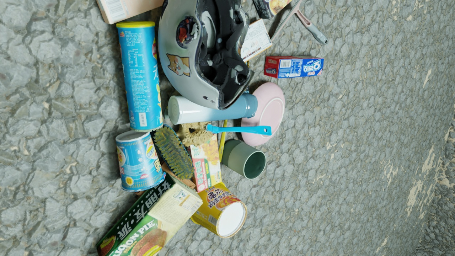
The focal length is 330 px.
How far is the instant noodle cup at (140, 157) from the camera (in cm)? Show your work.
Edges: (134, 130), (134, 191)
Real size across the line of sight ~ 13.1 cm
Apparent size = 191 - 130 = 61 px
Depth = focal length * real size / apparent size = 330 * 13.1 / 61 = 70.9 cm
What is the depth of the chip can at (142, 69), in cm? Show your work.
Edges: (135, 21), (144, 131)
Real size across the line of sight ~ 22.1 cm
Apparent size = sqrt((144 - 135)**2 + (131 - 21)**2) = 110 px
Depth = focal length * real size / apparent size = 330 * 22.1 / 110 = 66.3 cm
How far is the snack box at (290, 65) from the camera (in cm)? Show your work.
Edges: (264, 66), (323, 66)
Real size across the line of sight ~ 17.3 cm
Apparent size = 323 - 264 = 59 px
Depth = focal length * real size / apparent size = 330 * 17.3 / 59 = 96.8 cm
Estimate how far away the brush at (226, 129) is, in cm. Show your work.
Edges: (178, 136), (271, 127)
Real size across the line of sight ~ 23.0 cm
Apparent size = sqrt((271 - 178)**2 + (136 - 127)**2) = 93 px
Depth = focal length * real size / apparent size = 330 * 23.0 / 93 = 81.6 cm
